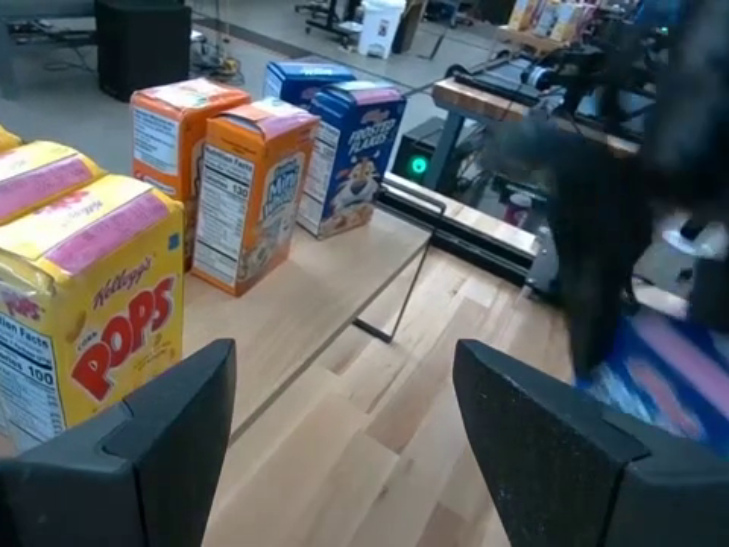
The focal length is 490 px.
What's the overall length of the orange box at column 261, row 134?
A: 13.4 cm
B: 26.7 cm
A
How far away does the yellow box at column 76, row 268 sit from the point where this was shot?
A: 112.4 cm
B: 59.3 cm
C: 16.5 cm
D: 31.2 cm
C
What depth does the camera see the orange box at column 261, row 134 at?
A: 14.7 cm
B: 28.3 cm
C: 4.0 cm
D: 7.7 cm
B
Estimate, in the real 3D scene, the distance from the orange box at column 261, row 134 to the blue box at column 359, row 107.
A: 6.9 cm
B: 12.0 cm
B
